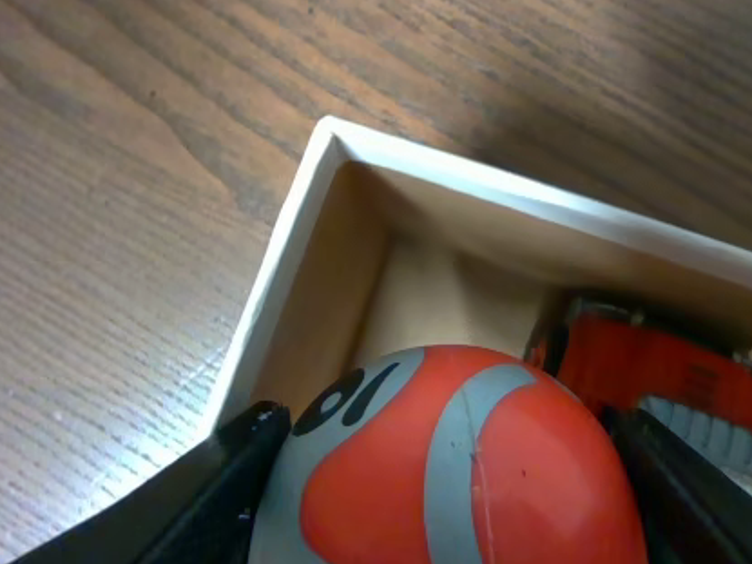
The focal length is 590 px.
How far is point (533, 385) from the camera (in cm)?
8.2
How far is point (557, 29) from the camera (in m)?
0.20
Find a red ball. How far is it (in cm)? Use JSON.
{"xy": [446, 466], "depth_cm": 7.1}
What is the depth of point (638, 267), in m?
0.11
